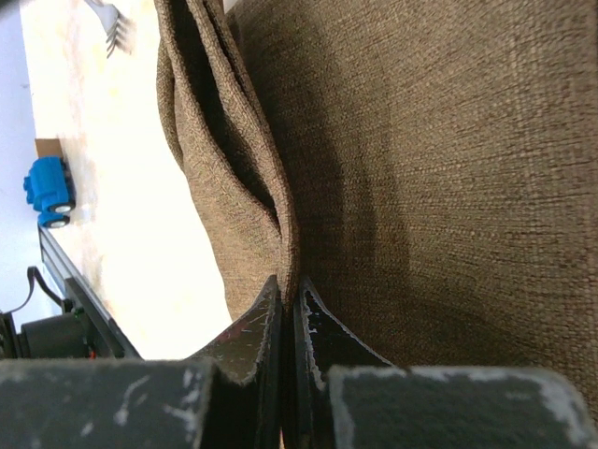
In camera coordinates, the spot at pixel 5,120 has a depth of 594 mm.
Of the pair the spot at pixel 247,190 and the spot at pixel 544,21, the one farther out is the spot at pixel 247,190.
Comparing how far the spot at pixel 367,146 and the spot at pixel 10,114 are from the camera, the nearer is the spot at pixel 367,146.
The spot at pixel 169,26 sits 151 mm from the camera.
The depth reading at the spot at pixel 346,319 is 134 mm.
